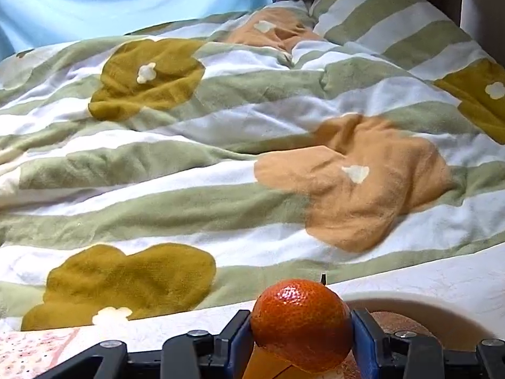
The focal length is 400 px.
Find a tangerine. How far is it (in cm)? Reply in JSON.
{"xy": [301, 325], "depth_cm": 12.8}
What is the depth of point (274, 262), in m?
0.476
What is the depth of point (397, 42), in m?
0.818
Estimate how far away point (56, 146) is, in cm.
63.9
